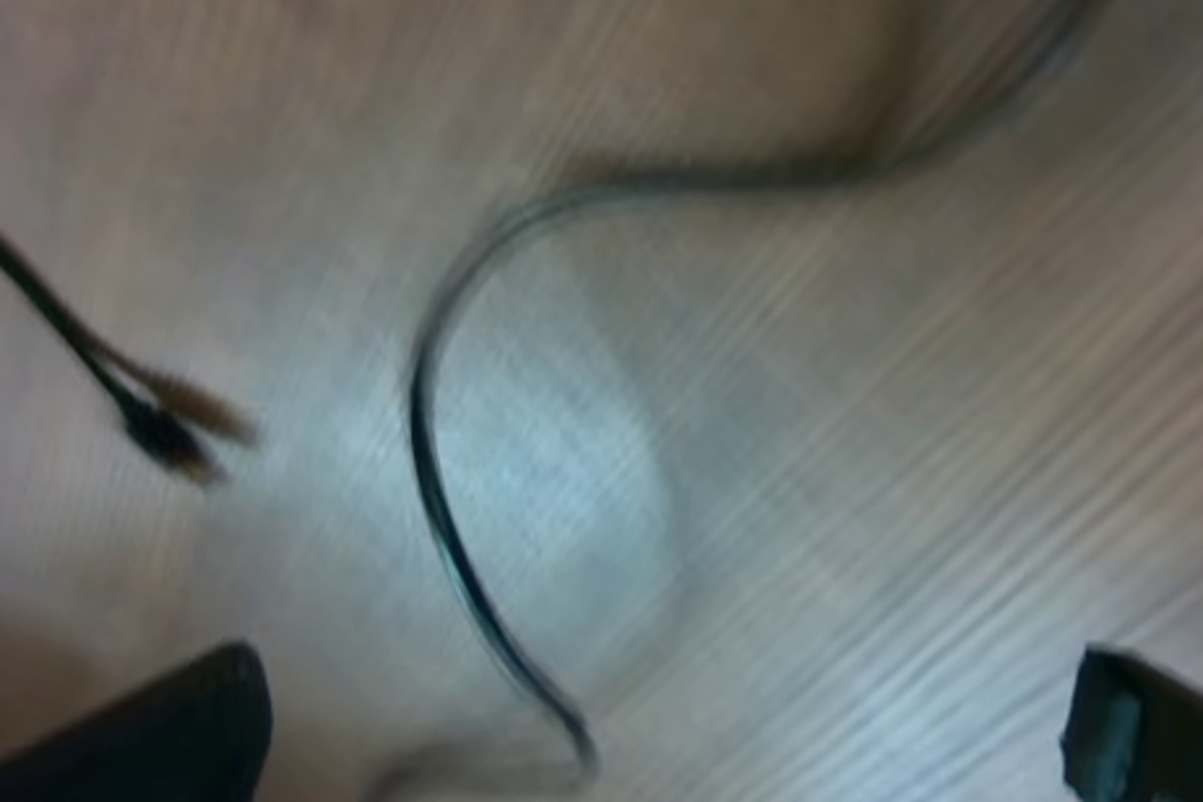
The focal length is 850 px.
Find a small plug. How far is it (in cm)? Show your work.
Pixel: (165, 441)
Edge pixels: (127, 402), (208, 483)
Span in the image = √((208 − 127)² + (483 − 402)²) = 115 px
Physical span ≈ 2.5 cm
Depth = focal length × physical span ÷ span in the image = 850 × 2.5 ÷ 115 = 18.5 cm
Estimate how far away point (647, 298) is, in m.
0.140
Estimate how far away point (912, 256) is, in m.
0.126
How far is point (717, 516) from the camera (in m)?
0.153
